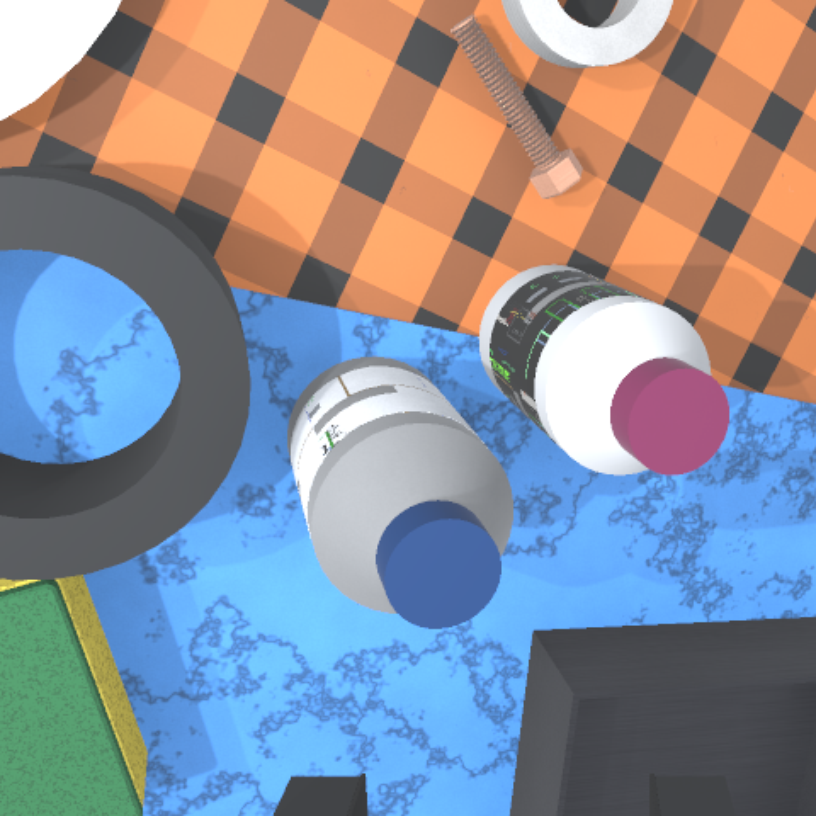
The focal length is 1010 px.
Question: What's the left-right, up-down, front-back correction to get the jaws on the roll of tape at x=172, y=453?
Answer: left by 10.4 cm; up by 2.7 cm; forward by 13.0 cm

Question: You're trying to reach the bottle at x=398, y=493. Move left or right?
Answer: left

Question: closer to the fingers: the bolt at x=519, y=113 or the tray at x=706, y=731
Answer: the bolt

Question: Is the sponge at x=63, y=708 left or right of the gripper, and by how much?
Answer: left by 14.5 cm

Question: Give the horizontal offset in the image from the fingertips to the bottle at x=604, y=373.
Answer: right by 2.0 cm

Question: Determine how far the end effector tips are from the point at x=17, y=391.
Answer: 23.2 cm

